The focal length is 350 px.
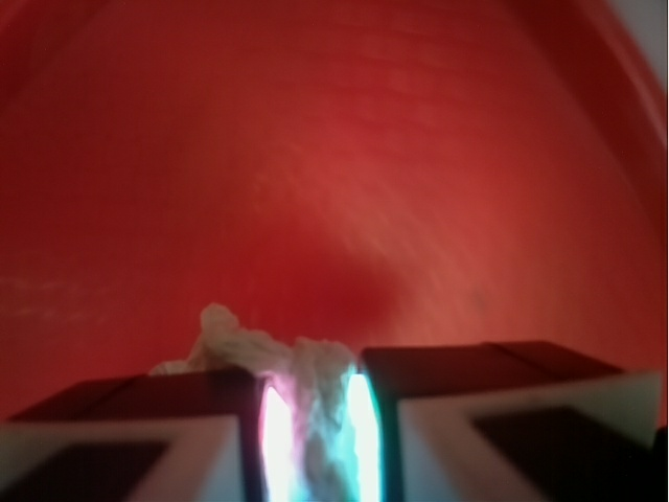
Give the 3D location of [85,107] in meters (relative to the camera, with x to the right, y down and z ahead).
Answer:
(-0.064, -0.041, 0.090)

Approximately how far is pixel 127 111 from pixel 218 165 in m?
0.03

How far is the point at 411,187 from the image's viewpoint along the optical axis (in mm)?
96

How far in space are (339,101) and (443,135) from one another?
30 mm

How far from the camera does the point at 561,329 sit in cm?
10.3

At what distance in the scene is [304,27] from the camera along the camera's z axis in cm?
8.8

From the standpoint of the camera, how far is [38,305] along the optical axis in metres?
0.10

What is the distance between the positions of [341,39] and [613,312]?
117 mm

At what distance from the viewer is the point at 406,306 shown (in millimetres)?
100

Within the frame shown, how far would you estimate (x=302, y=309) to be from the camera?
99 mm

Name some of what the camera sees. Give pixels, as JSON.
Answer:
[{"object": "paper", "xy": [313, 402]}]

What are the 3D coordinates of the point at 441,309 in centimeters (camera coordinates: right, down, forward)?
(3.6, 1.6, 10.1)

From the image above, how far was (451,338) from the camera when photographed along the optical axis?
0.10 m

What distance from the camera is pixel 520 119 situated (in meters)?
0.09

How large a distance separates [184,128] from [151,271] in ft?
0.13
